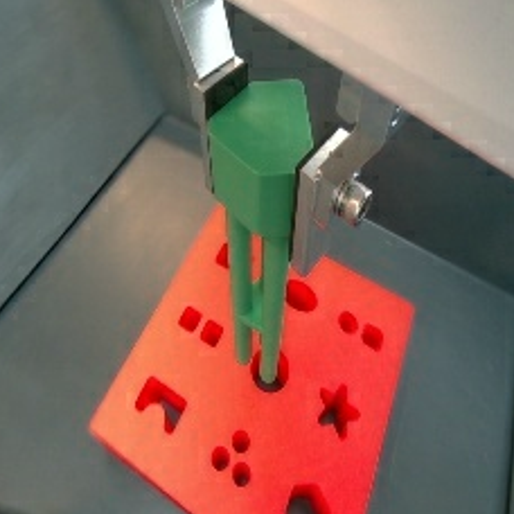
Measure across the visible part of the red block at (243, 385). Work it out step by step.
True size ≈ 22.9 cm
Opposite edges: (143, 331), (376, 458)
Size in the image = √((376 − 143)² + (458 − 331)²) = 265 px
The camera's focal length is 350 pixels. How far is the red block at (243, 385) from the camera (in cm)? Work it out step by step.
Distance from the camera = focal length × true size / size in the image = 350 × 22.9 / 265 = 30.2 cm
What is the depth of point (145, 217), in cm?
46.6
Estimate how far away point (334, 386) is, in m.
0.322
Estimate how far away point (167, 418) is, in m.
0.343
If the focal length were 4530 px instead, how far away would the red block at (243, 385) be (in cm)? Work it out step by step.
Distance from the camera = focal length × true size / size in the image = 4530 × 22.9 / 265 = 391.5 cm
